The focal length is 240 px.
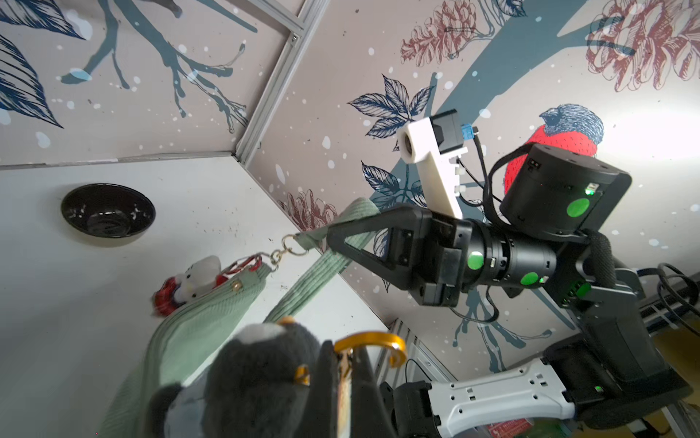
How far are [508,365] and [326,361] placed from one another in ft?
2.677

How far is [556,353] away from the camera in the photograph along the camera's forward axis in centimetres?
38.7

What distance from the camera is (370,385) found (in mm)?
72

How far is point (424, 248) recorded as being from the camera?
0.684ft

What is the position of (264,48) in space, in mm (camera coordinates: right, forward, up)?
(-225, 680, 428)

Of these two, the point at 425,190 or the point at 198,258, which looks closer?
the point at 425,190

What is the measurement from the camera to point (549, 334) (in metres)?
0.613

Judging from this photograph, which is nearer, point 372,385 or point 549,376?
point 372,385

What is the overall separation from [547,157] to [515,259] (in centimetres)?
8.1

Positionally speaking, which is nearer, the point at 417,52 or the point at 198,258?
the point at 198,258

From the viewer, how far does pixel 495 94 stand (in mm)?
545

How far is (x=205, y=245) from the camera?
53.2 centimetres

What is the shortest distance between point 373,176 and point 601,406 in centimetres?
57.2

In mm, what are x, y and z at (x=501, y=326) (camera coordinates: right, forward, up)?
(415, 654, -281)

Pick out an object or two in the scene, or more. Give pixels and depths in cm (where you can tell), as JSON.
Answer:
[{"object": "strap", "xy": [317, 277], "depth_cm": 22.2}, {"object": "gold carabiner", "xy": [369, 341], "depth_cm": 9.2}, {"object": "metal clasp", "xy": [275, 257]}, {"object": "small red-and-white toy", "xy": [193, 280]}]

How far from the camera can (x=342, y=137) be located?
715mm

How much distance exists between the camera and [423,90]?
0.602 metres

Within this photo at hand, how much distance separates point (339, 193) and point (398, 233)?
21.81 inches
